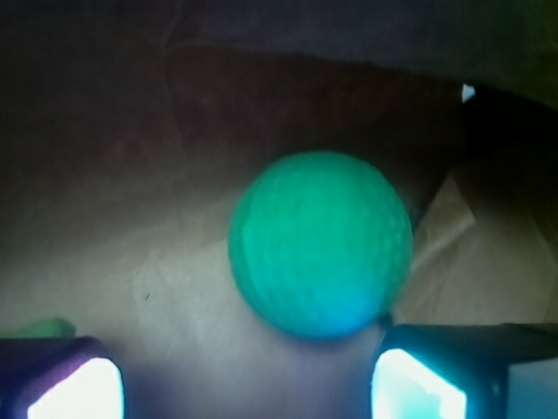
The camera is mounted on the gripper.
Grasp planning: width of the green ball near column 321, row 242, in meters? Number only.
0.037
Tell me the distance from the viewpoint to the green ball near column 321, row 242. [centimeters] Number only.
5.9
